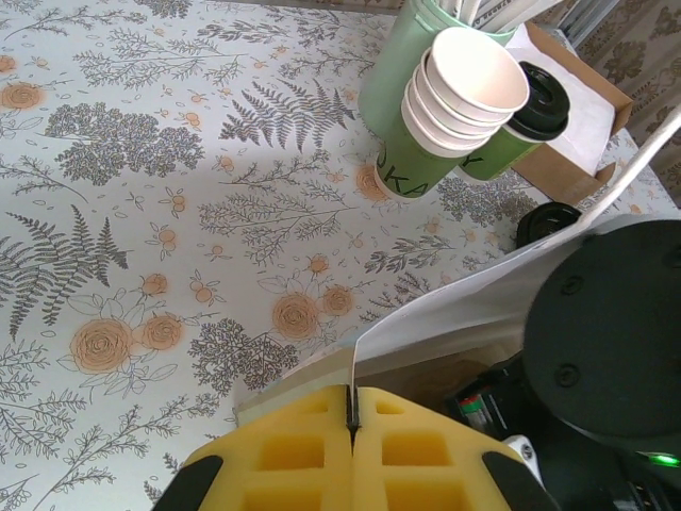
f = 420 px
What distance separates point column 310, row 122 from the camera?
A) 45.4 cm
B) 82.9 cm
A

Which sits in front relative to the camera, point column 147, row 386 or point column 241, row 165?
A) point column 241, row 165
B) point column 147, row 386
B

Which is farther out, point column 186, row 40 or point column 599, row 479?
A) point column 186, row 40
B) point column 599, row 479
A

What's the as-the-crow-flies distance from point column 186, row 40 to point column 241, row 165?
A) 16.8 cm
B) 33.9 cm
A

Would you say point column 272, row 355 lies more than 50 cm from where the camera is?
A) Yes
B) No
B

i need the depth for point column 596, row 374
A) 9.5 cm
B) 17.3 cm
A

